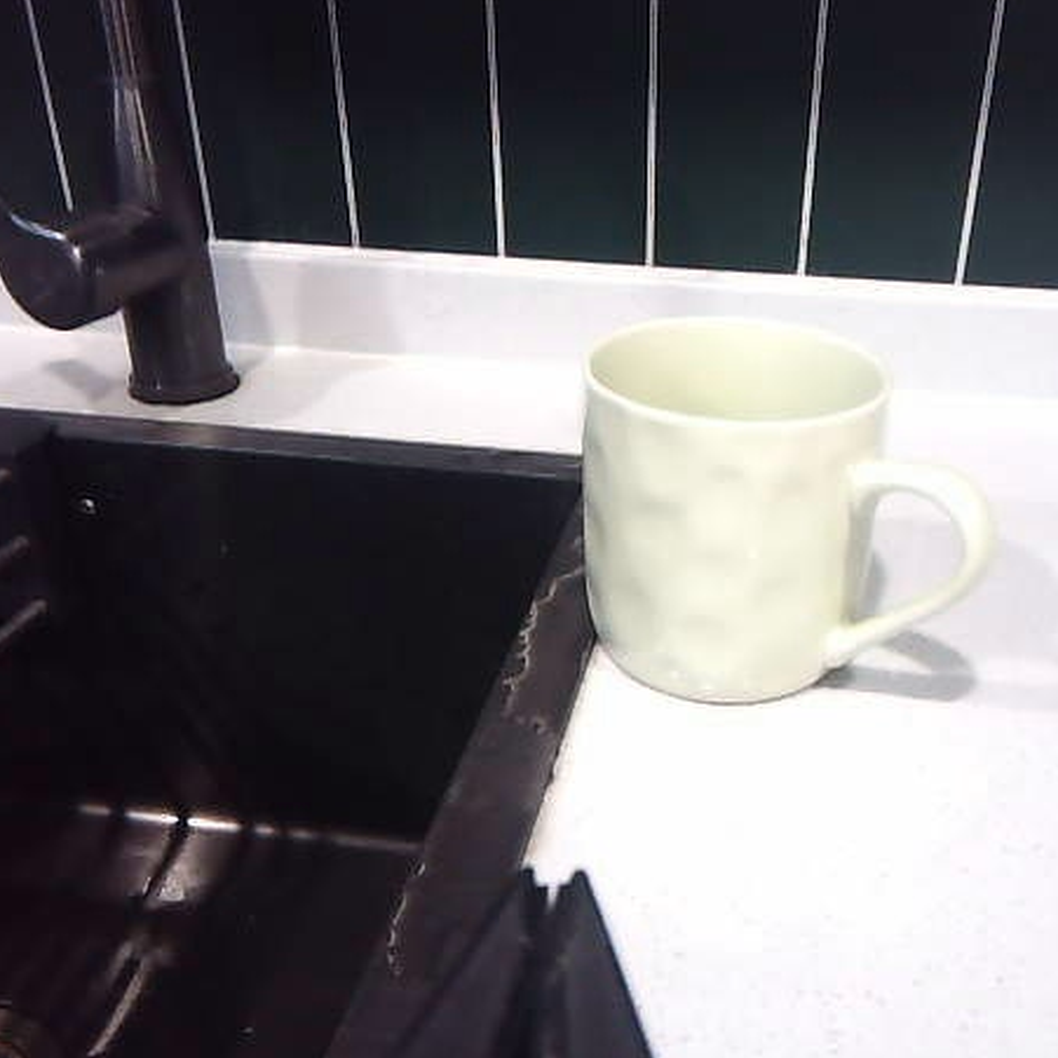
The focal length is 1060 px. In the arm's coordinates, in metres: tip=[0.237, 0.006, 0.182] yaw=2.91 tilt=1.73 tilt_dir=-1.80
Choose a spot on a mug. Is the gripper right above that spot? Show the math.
Mug: at (737, 514)
Spot straight below the gripper: below the picture
Error right in the picture ≈ 0.026 m
Error up in the picture ≈ 0.181 m
Picture right, in the arm's axes = (cos(yaw), sin(yaw)) = (cos(2.91), sin(2.91)) = (-0.973, 0.230)
Picture up, in the arm's axes = (-sin(yaw), cos(yaw)) = (-0.230, -0.973)
Move = error right × picture right + error up × picture up = 0.026 × (-0.973, 0.230) + 0.181 × (-0.230, -0.973) = (-0.067, -0.170) m
Goal = tip + move = (0.237, 0.006) + (-0.067, -0.170) = (0.170, -0.164) m
Distance to move = √((-0.067)² + (-0.170)²) = 0.183 m
Lined up (within 0.02 m)? 0.183 ≥ 0.02, so no
